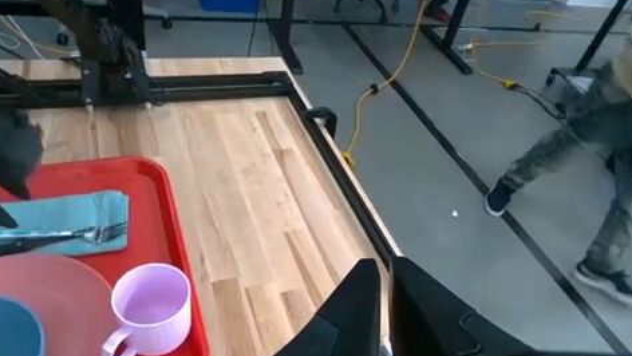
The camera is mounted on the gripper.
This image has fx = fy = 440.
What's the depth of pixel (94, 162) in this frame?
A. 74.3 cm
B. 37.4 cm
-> A
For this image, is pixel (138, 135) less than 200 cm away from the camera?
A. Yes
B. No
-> A
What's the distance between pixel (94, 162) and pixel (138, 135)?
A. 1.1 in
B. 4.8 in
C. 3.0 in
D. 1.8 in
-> B
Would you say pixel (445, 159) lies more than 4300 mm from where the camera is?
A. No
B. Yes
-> A
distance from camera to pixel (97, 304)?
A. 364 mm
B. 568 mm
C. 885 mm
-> B
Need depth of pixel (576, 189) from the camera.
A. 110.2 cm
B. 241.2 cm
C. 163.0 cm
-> B
